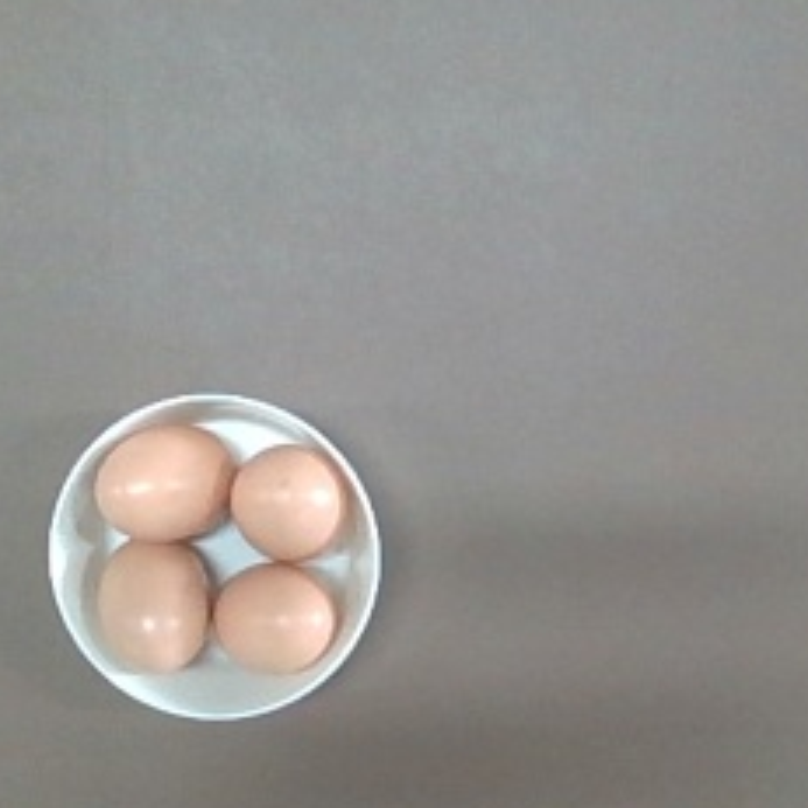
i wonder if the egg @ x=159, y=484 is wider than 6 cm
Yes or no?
no
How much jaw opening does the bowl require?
The bowl: about 12.0 cm.
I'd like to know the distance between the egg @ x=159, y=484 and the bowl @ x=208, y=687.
It's about 7.9 cm.
